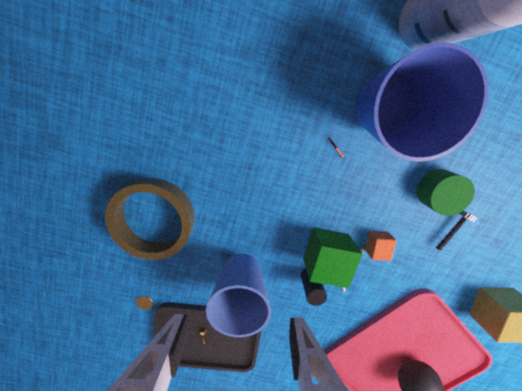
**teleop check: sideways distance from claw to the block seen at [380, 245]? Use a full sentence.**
The off-center distance of the block seen at [380, 245] from the gripper centerline is 15.1 cm right.

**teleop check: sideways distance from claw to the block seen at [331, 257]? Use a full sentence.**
The off-center distance of the block seen at [331, 257] from the gripper centerline is 8.7 cm right.

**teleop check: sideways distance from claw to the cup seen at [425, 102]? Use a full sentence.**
The off-center distance of the cup seen at [425, 102] from the gripper centerline is 17.1 cm right.

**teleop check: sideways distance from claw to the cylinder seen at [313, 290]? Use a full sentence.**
The off-center distance of the cylinder seen at [313, 290] from the gripper centerline is 7.1 cm right.

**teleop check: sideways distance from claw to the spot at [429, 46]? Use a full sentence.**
The off-center distance of the spot at [429, 46] from the gripper centerline is 13.2 cm right.

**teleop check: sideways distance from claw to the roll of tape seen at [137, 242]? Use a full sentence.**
The off-center distance of the roll of tape seen at [137, 242] from the gripper centerline is 14.1 cm left.

